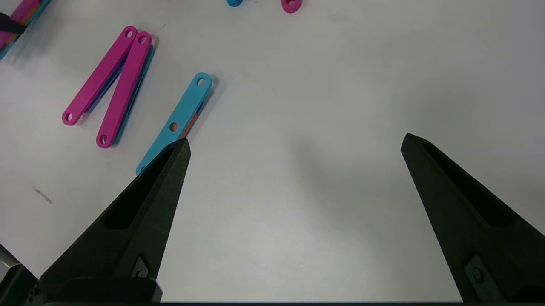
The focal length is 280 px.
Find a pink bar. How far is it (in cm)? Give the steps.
Pixel: (139, 52)
Edge pixels: (102, 147), (146, 32)
Span in the image = sqrt((146 - 102)**2 + (147 - 32)**2) = 123 px
Actual span ~ 12.8 cm
Depth = focal length * actual span / span in the image = 280 * 12.8 / 123 = 29.1 cm
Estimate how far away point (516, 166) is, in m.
0.20
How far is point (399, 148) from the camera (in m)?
0.22
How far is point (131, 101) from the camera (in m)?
0.29
